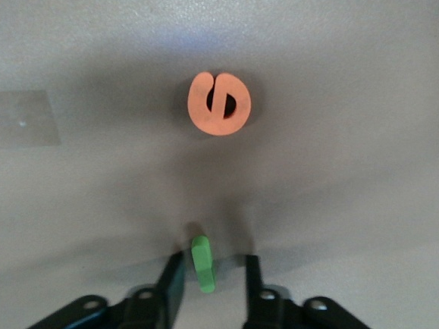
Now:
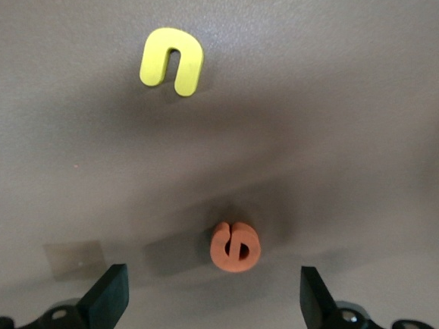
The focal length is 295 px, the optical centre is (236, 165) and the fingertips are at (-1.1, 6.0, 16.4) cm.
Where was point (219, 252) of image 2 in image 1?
[200, 106]
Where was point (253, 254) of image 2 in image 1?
[241, 110]
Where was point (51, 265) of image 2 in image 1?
out of view
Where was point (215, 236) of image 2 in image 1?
[195, 82]
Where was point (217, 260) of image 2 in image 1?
[197, 117]
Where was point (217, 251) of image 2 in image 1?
[197, 104]
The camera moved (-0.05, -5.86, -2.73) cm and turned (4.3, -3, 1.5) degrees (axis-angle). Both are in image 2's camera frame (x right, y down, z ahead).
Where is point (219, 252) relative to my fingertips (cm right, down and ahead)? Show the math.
Match in image 1: (200, 106)
Lens distortion: small
Corrected for the turn = (200, 106) rotated by (-4.3, 3, -1.5) degrees = (215, 130)
Parallax in y = 130 − 252 = -122 px
Pixels from centre = 130 − 165 = -35 px
Depth = (focal length × move down − pixels from centre × move ahead) / parallax = (295 × (-5.86) − (-35) × (-2.73)) / (-122) = (-1728.7 − 95.55) / (-122) = -1824.25 / (-122) = 15.0 cm
Right of the camera = (x − centre x) × depth / focal length = (219 − 236) × 15.0 / 295 = -0.9 cm
Down from the camera = (y − centre y) × depth / focal length = (252 − 165) × 15.0 / 295 = 4.4 cm
Offset = (right, down, depth) − fingertips = (-0.9, 4.4, 15.0) − (-1.1, 6.0, 16.4) = (0.2, -1.6, -1.4) cm
Between the fingers? maybe
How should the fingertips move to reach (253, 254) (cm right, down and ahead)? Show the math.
Match in image 1: (241, 110)
Lens distortion: small
Corrected for the turn = (241, 110) rotated by (-4.3, 3, -1.5) degrees = (255, 132)
Parallax in y = 132 − 254 = -122 px
Pixels from centre = 132 − 165 = -33 px
Depth = (focal length × move down − pixels from centre × move ahead) / parallax = (295 × (-5.86) − (-33) × (-2.73)) / (-122) = (-1728.7 − 90.09) / (-122) = -1818.79 / (-122) = 14.9 cm
Right of the camera = (x − centre x) × depth / focal length = (253 − 236) × 14.9 / 295 = 0.9 cm
Down from the camera = (y − centre y) × depth / focal length = (254 − 165) × 14.9 / 295 = 4.5 cm
Offset = (right, down, depth) − fingertips = (0.9, 4.5, 14.9) − (-1.1, 6.0, 16.4) = (2.0, -1.5, -1.5) cm
Between the fingers? maybe
